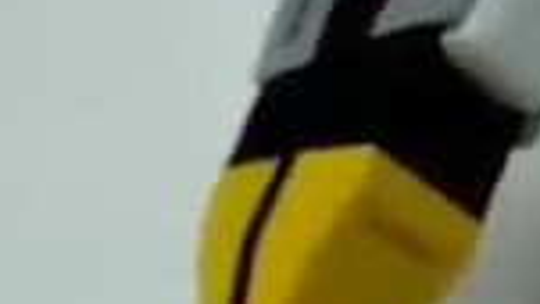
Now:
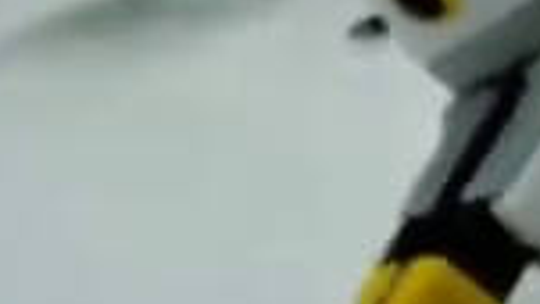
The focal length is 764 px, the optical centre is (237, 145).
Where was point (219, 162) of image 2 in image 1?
[52, 17]
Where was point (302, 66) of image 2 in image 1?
out of view
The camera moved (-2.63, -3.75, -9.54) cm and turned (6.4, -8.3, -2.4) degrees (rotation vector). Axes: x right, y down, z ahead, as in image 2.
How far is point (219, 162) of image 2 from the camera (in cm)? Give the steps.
Match in image 1: (52, 17)
Lens distortion: too large to triangulate
Estimated depth: about 50.2 cm
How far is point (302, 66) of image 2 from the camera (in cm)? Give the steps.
Match in image 1: out of view, so can't triangulate
Estimated depth: about 65.7 cm
